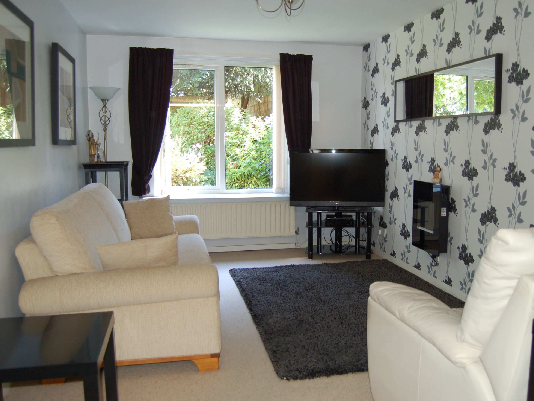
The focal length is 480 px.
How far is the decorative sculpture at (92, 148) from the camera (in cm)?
468.7
